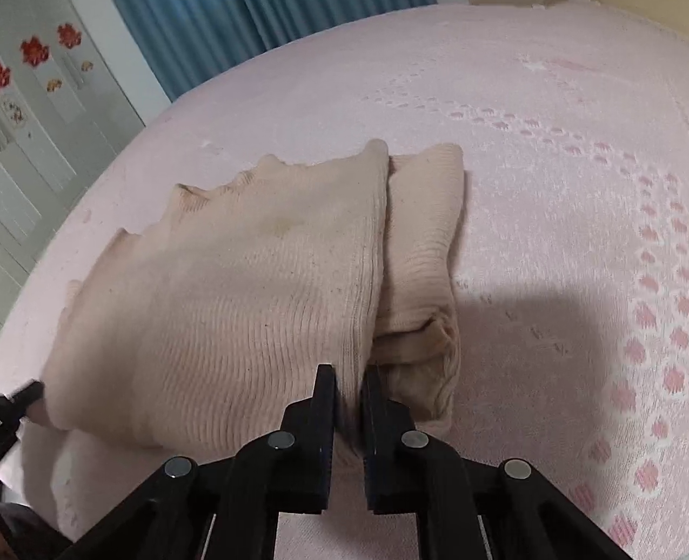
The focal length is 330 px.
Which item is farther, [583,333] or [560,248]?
[560,248]

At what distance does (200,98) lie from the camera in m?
0.945

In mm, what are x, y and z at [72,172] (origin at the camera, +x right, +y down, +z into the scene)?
(-1622, -661, 1427)

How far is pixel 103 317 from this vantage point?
0.238 metres

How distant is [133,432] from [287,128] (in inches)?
15.23

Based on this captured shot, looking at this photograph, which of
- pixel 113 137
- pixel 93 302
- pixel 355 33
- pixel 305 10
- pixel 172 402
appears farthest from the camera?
pixel 113 137

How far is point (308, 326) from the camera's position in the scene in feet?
0.492

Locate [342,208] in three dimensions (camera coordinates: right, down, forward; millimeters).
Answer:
(-1, -47, 214)

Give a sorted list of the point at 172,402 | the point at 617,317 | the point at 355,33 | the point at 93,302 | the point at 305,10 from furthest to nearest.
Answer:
the point at 305,10, the point at 355,33, the point at 93,302, the point at 172,402, the point at 617,317

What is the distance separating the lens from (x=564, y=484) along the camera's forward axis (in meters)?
0.089

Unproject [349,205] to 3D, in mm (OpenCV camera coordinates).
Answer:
(3, -48, 213)

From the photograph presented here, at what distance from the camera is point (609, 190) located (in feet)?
0.564

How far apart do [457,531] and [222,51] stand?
2388 mm

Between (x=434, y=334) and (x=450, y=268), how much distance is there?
51 millimetres

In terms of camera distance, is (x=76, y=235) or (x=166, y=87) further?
(x=166, y=87)

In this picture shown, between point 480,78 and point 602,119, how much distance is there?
173mm

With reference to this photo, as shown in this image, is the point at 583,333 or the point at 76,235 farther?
the point at 76,235

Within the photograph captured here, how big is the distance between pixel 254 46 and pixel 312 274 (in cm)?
219.0

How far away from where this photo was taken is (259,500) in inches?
2.14

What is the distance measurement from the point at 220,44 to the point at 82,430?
7.461ft

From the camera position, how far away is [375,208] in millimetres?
200

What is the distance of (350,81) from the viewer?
46.5 cm

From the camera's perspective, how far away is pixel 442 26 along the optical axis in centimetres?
62.9
